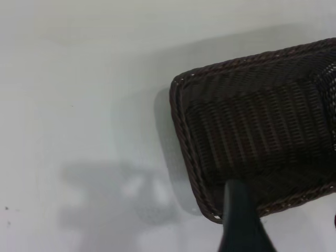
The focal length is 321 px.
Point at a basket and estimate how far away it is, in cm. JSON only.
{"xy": [252, 130], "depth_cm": 50.7}
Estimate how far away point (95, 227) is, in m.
0.46
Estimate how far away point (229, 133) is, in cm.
49.9
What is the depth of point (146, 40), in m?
0.52
